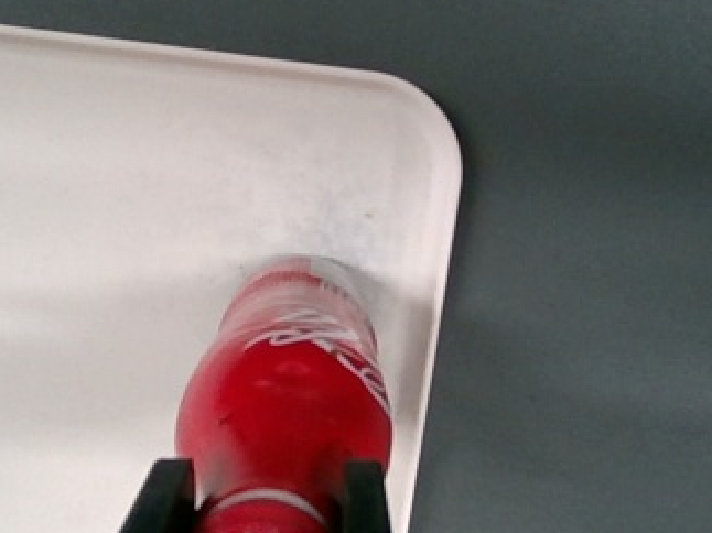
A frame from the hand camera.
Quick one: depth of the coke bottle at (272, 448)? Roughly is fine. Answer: The camera depth at the coke bottle at (272, 448) is 17 cm.
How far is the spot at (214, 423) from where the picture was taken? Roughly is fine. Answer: In this image, the depth of the spot at (214, 423) is roughly 18 cm.
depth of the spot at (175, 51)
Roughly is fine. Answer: From where the picture was taken, the spot at (175, 51) is about 30 cm away.
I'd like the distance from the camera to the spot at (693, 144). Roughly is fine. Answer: Relative to the camera, the spot at (693, 144) sits at a depth of 31 cm.
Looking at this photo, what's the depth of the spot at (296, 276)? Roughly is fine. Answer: The spot at (296, 276) lies at roughly 28 cm from the camera.
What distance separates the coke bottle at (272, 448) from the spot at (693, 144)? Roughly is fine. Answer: The segment joining the coke bottle at (272, 448) and the spot at (693, 144) has a length of 21 cm.
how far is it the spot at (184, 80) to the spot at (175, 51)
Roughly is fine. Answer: The direct distance between the spot at (184, 80) and the spot at (175, 51) works out to 1 cm.
